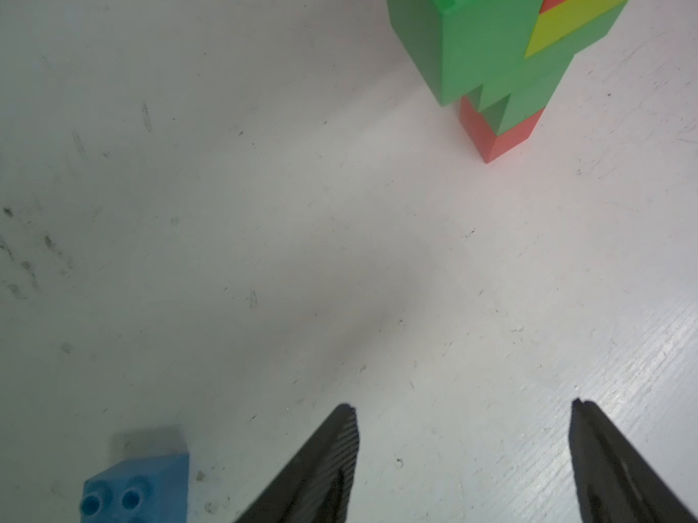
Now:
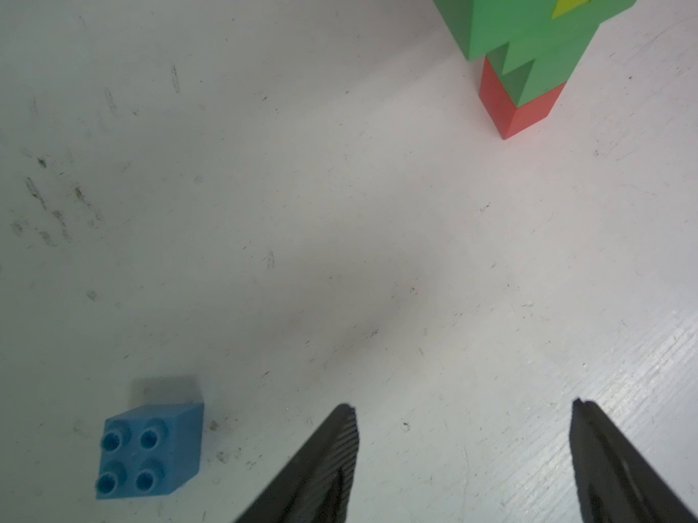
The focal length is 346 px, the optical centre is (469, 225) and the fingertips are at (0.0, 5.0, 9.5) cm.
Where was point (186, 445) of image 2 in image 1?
[172, 501]
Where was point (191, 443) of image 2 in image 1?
[177, 498]
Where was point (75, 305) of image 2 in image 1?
[47, 360]
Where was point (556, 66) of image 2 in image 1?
[533, 96]
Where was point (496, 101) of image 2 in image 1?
[476, 128]
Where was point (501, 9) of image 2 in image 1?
[472, 59]
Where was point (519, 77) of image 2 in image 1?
[497, 110]
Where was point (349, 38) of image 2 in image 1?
[325, 69]
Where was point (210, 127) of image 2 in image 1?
[184, 165]
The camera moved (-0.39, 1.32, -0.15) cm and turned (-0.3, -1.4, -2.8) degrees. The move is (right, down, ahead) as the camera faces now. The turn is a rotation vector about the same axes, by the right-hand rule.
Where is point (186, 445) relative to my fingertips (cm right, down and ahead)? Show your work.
Match in image 1: (172, 501)
Lens distortion: small, but non-square pixels can throw off triangulation
Estimated depth ≈ 16.4 cm
Right of the camera ≈ -13.5 cm
Down from the camera ≈ 9.8 cm
Offset = (right, down, depth) - fingertips = (-13.5, 9.8, 16.4) - (0.0, 5.0, 9.5) = (-13.5, 4.8, 6.9) cm
Is that point where the fingertips would close? no
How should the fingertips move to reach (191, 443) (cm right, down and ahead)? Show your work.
Match in image 1: (177, 498)
Lens distortion: small, but non-square pixels can throw off triangulation
Estimated depth ≈ 16.7 cm
Right of the camera ≈ -13.5 cm
Down from the camera ≈ 9.9 cm
Offset = (right, down, depth) - fingertips = (-13.5, 9.9, 16.7) - (0.0, 5.0, 9.5) = (-13.5, 4.9, 7.2) cm
Is that point where the fingertips would close? no
